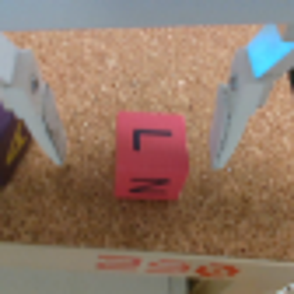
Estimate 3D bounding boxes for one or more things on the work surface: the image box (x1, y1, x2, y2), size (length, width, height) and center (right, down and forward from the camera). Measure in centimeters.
- red letter block: [116, 112, 189, 200]; [3.5, 3.4, 3.7]; [0.0, 0.6, 19.4] cm

